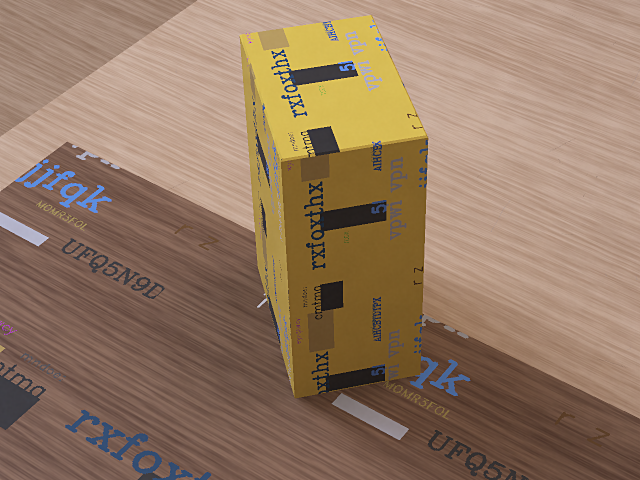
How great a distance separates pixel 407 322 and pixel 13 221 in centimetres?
24.5

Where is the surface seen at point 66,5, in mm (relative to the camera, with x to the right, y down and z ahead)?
(-472, -436, 2576)

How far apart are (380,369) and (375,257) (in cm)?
7.4

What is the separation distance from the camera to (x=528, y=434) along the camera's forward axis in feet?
2.106

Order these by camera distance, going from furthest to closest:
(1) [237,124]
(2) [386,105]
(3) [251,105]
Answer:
(1) [237,124]
(3) [251,105]
(2) [386,105]

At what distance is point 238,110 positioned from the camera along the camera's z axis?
0.832m

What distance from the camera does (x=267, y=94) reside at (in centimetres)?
59.4

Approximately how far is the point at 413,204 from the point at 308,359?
0.322ft

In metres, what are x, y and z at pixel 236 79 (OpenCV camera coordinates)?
(-0.052, -0.099, 0.855)

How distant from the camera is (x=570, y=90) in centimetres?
83.8

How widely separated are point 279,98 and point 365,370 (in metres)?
0.145

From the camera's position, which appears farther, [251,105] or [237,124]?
[237,124]

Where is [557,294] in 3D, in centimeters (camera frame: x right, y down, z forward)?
(12.2, 2.8, 71.0)

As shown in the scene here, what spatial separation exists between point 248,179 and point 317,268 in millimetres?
188

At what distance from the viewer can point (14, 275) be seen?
0.730 metres

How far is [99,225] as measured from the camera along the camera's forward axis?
2.483ft

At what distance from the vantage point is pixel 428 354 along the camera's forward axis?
0.680 m

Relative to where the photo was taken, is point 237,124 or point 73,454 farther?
point 237,124

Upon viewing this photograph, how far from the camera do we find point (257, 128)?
2.042ft

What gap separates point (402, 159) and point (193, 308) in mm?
179

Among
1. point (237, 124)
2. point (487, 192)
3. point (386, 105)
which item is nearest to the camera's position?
point (386, 105)

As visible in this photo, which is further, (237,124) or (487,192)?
(237,124)

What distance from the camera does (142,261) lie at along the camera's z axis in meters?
0.735
